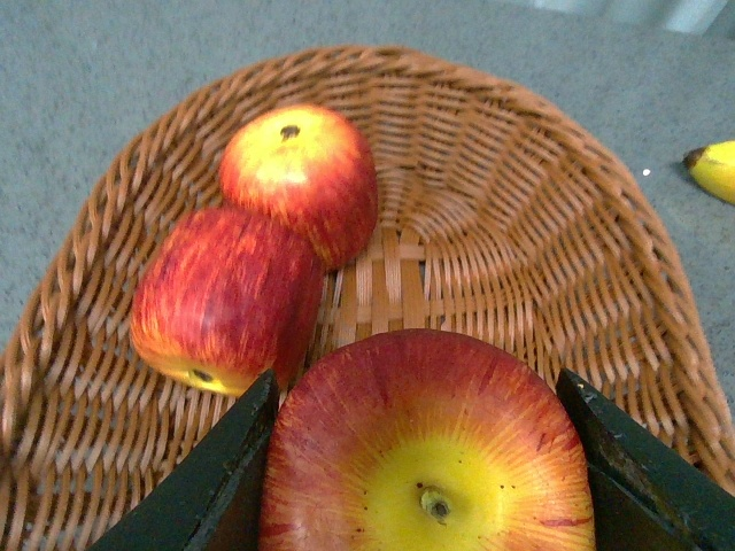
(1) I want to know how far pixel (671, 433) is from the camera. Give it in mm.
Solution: 161 millimetres
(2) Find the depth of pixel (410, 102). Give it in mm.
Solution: 237 millimetres
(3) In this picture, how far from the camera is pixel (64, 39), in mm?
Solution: 315 millimetres
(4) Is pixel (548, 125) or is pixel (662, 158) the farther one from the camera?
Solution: Pixel (662, 158)
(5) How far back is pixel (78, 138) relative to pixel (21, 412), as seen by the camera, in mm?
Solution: 133 millimetres
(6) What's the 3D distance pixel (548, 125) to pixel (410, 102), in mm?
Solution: 69 millimetres
